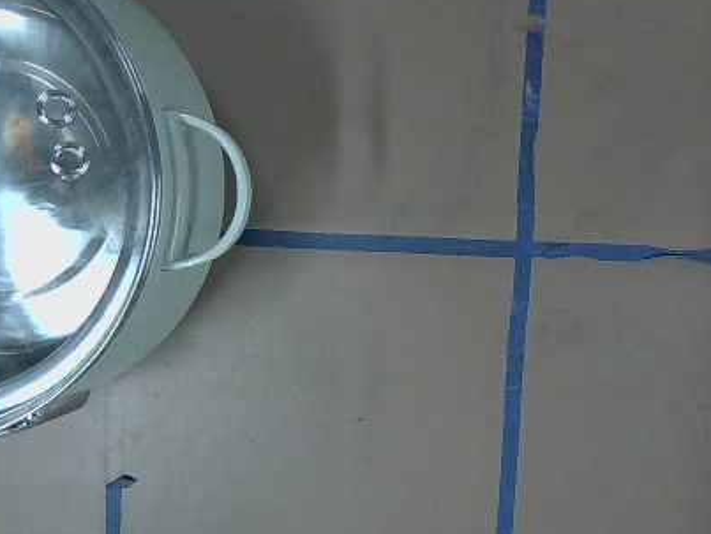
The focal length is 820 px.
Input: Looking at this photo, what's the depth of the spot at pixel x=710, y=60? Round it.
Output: Roughly 47 centimetres.
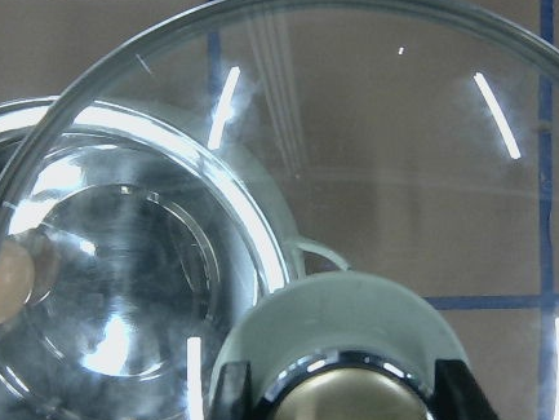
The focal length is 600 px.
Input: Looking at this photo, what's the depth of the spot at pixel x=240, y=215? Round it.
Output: Roughly 29 centimetres.
